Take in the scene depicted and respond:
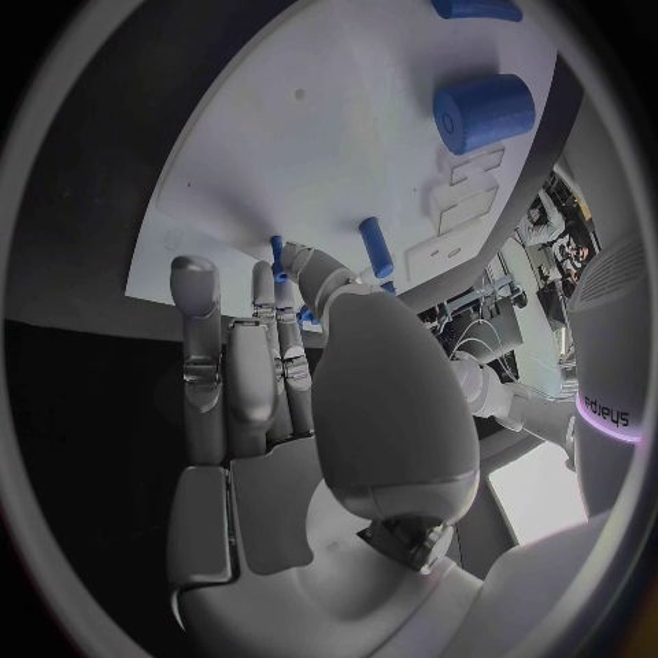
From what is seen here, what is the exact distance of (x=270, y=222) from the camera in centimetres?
10.8

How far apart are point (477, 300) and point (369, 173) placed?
62.12 inches

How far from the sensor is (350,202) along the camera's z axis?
0.114 m

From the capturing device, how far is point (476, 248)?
264mm

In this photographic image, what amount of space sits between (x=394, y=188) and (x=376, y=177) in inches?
1.37

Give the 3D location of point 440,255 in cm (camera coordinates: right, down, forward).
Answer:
(17.6, -8.8, 23.9)

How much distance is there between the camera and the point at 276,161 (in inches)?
2.95

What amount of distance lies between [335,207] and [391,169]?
0.161 feet

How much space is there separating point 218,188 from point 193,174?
0.048 feet

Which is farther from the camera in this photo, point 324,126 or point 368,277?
point 368,277

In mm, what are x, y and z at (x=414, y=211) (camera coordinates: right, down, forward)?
(88, -91, 154)

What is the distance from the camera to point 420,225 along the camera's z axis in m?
0.176

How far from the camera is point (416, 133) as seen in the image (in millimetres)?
85

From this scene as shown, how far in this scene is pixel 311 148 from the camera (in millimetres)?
75

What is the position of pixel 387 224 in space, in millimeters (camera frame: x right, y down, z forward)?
(55, -73, 147)

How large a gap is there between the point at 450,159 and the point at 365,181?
0.074 meters

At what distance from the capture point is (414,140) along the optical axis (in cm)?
9.0

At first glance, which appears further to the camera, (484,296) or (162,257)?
(484,296)

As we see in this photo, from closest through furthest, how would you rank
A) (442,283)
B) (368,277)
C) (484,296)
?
(368,277) < (442,283) < (484,296)

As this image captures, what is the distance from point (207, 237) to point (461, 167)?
0.195m

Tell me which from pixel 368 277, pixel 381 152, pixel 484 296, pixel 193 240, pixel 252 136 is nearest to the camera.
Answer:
pixel 252 136

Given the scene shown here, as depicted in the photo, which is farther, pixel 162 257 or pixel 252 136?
pixel 162 257

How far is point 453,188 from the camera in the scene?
11.5 cm
